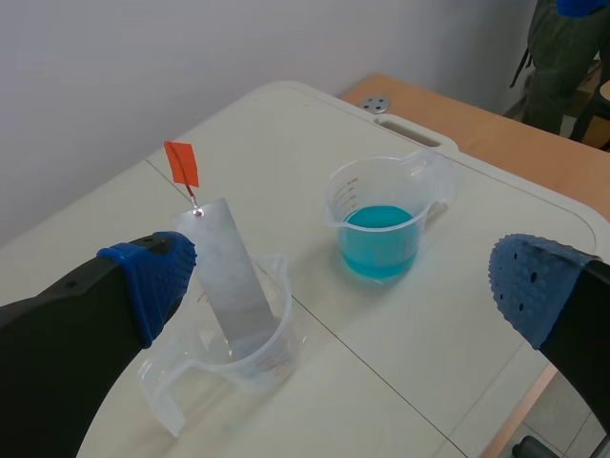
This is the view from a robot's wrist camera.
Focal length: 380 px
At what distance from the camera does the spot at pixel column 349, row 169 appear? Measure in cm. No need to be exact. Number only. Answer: 36
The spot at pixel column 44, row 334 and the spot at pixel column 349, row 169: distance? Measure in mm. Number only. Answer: 314
